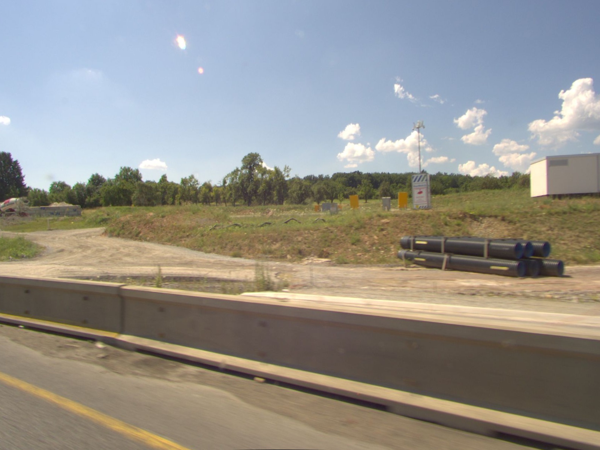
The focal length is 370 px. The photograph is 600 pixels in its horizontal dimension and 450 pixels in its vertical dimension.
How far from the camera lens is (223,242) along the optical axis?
2593cm

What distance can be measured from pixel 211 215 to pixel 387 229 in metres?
16.1

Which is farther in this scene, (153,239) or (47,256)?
(153,239)

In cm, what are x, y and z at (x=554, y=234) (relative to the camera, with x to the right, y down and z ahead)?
(1519, 57, 2303)

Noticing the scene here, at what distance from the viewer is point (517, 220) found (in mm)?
24350

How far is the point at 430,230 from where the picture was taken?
78.8 ft

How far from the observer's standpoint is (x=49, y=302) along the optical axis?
5.60 metres

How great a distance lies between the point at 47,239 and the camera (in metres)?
28.9

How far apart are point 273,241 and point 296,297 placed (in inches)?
606

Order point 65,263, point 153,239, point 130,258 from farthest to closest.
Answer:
point 153,239, point 130,258, point 65,263

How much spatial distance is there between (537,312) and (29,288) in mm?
9309

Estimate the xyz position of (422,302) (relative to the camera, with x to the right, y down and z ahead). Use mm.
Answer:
(2796, 1701, 8590)

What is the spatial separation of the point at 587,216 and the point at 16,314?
1149 inches

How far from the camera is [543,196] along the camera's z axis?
30.0m

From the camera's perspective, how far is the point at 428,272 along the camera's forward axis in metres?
17.7

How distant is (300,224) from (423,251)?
11.8 metres

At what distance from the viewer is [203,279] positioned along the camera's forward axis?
46.2ft

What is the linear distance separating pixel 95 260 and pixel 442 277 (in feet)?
59.8

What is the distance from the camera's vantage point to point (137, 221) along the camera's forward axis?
32302 millimetres

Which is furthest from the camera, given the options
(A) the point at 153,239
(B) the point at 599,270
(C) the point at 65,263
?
(A) the point at 153,239

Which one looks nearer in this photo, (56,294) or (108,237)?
(56,294)

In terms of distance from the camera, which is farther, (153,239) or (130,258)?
(153,239)

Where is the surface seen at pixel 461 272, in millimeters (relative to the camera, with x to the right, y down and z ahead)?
(7478, 2117, 17612)
